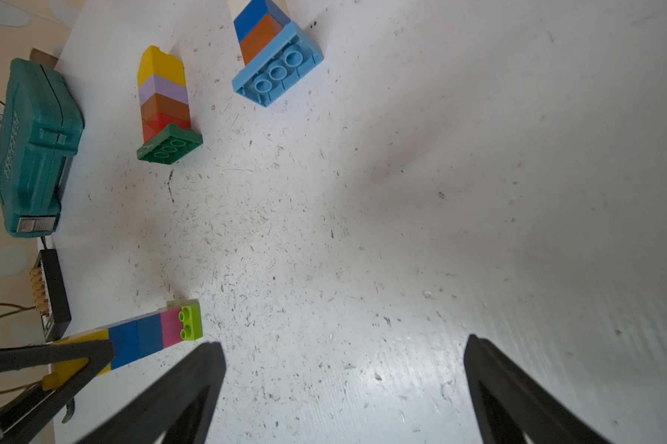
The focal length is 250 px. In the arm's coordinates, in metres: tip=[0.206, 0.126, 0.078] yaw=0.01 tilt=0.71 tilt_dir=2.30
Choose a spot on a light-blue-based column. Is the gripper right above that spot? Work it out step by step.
Light-blue-based column: at (266, 30)
Spot straight below the gripper: (398, 306)
Offset right in the picture ≈ -0.079 m
Offset up in the picture ≈ 0.172 m
Picture right, in the arm's axes = (cos(yaw), sin(yaw)) = (cos(0.01), sin(0.01)) = (1.000, 0.010)
Picture up, in the arm's axes = (-sin(yaw), cos(yaw)) = (-0.010, 1.000)
Move = offset right × picture right + offset up × picture up = -0.079 × (1.000, 0.010) + 0.172 × (-0.010, 1.000) = (-0.081, 0.171) m
Target = tip + move = (0.206, 0.126) + (-0.081, 0.171) = (0.125, 0.297) m
Distance to move = √((-0.081)² + 0.171²) = 0.189 m
Lined up (within 0.02 m)? 0.189 ≥ 0.02, so no
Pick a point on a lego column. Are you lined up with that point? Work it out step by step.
Lego column: at (141, 337)
Spot straight below the gripper: (398, 306)
Offset right in the picture ≈ -0.219 m
Offset up in the picture ≈ -0.047 m
Picture right, in the arm's axes = (cos(yaw), sin(yaw)) = (cos(0.01), sin(0.01)) = (1.000, 0.010)
Picture up, in the arm's axes = (-sin(yaw), cos(yaw)) = (-0.010, 1.000)
Move = offset right × picture right + offset up × picture up = -0.219 × (1.000, 0.010) + (-0.047) × (-0.010, 1.000) = (-0.219, -0.049) m
Target = tip + move = (0.206, 0.126) + (-0.219, -0.049) = (-0.013, 0.077) m
Distance to move = √((-0.219)² + (-0.049)²) = 0.224 m
Lined up (within 0.02 m)? 0.224 ≥ 0.02, so no
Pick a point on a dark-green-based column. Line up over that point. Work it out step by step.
Dark-green-based column: at (163, 97)
Spot straight below the gripper: (398, 306)
Offset right in the picture ≈ -0.225 m
Offset up in the picture ≈ 0.166 m
Picture right, in the arm's axes = (cos(yaw), sin(yaw)) = (cos(0.01), sin(0.01)) = (1.000, 0.010)
Picture up, in the arm's axes = (-sin(yaw), cos(yaw)) = (-0.010, 1.000)
Move = offset right × picture right + offset up × picture up = -0.225 × (1.000, 0.010) + 0.166 × (-0.010, 1.000) = (-0.227, 0.164) m
Target = tip + move = (0.206, 0.126) + (-0.227, 0.164) = (-0.021, 0.290) m
Distance to move = √((-0.227)² + 0.164²) = 0.280 m
Lined up before moving (within 0.02 m)? 0.280 ≥ 0.02, so no
